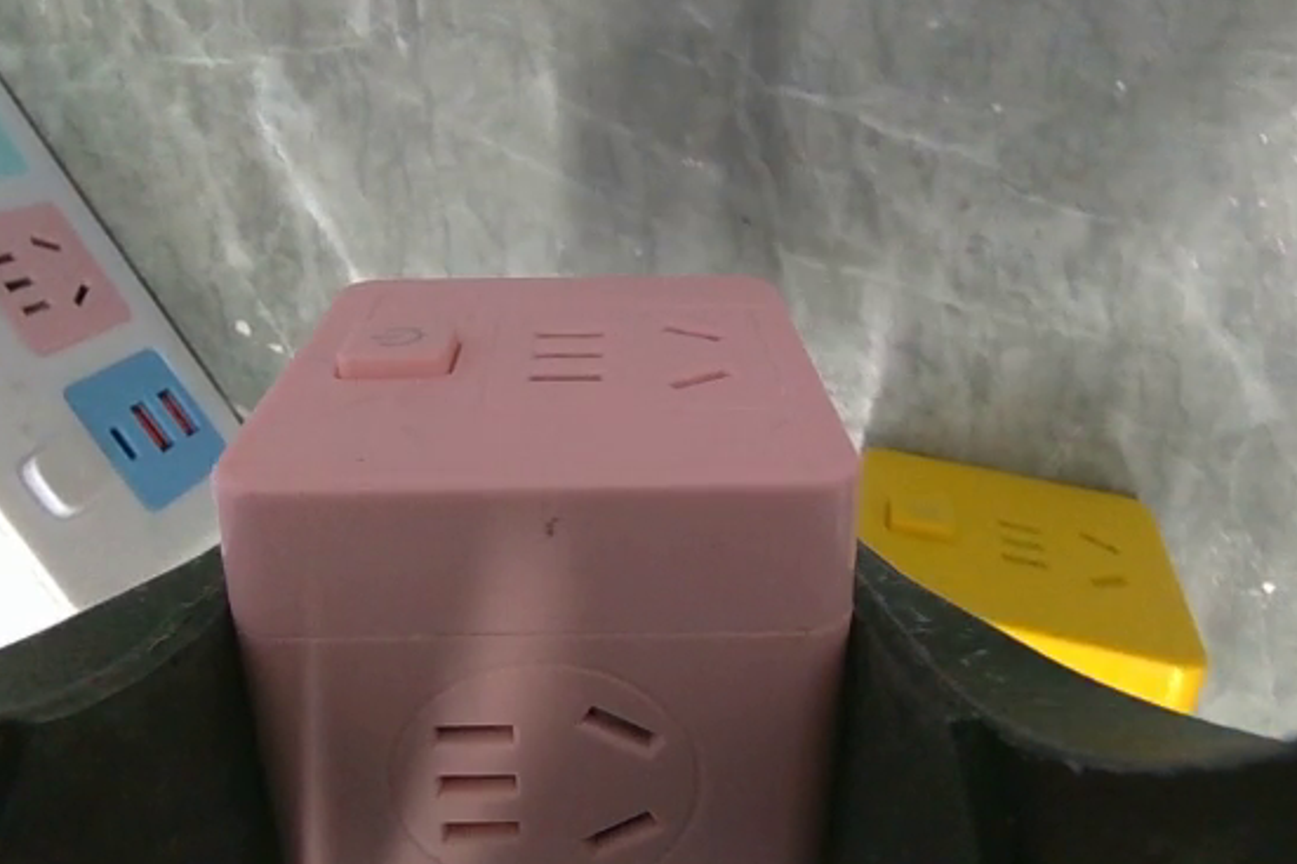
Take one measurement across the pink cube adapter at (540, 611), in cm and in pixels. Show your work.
Real span ≈ 5.7 cm
Edge pixels: (236, 617), (848, 605)
Span in the image = sqrt((848 - 236)^2 + (617 - 605)^2) = 612 px
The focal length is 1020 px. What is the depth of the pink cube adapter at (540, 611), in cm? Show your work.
Distance = focal length * real span / span in the image = 1020 * 5.7 / 612 = 9.5 cm
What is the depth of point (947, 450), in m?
0.22
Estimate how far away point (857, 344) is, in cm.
21.4
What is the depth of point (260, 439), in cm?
9.5
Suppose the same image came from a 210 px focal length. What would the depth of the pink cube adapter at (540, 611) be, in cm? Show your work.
Distance = focal length * real span / span in the image = 210 * 5.7 / 612 = 2.0 cm
